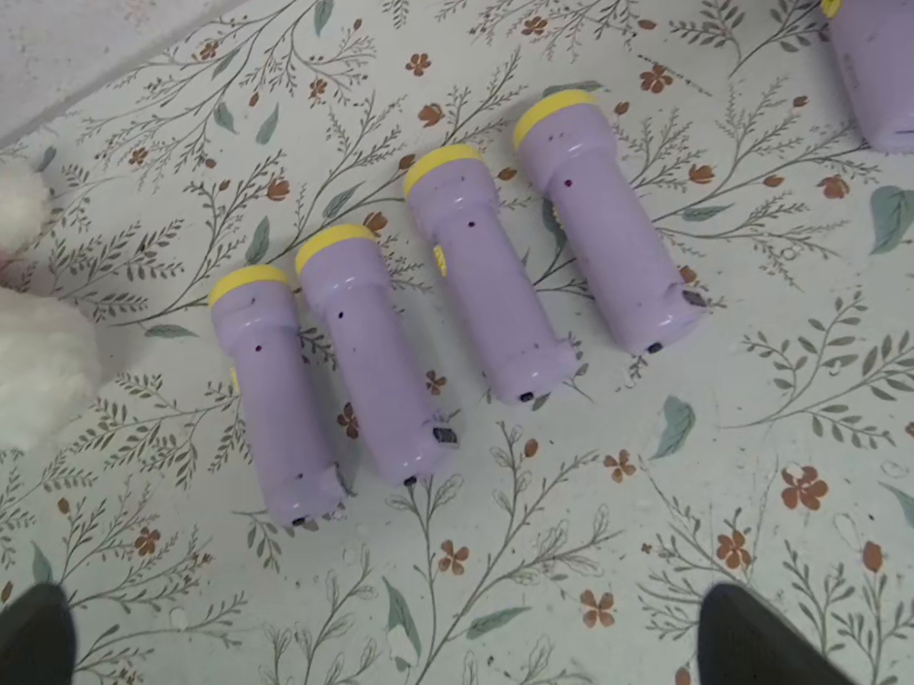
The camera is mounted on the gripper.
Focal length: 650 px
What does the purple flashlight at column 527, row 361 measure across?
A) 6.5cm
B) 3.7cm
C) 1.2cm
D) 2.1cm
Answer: B
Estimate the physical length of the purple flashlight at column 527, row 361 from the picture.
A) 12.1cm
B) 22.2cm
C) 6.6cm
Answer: A
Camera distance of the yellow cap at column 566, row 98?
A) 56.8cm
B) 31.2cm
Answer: B
